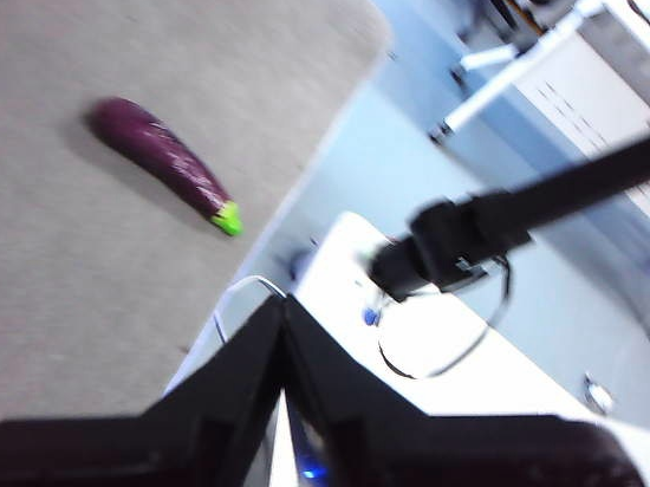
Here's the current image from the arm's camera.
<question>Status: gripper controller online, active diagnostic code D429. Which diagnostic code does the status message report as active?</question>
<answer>The active diagnostic code is D429.</answer>
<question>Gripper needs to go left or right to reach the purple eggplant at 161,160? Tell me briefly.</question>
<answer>I'm going with left.</answer>
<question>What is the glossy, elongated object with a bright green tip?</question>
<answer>It is an eggplant.</answer>
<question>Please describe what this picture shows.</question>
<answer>The picture shows a purple vegetable with a green end lying on a greyish-brown surface, with dark gripper parts in the foreground, a black jointed arm over a white surface, and a blue-grey floor beyond.</answer>
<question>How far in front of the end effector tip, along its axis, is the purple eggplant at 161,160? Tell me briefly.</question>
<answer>About 14.3 inches.</answer>
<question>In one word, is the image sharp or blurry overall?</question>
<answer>Blurry</answer>
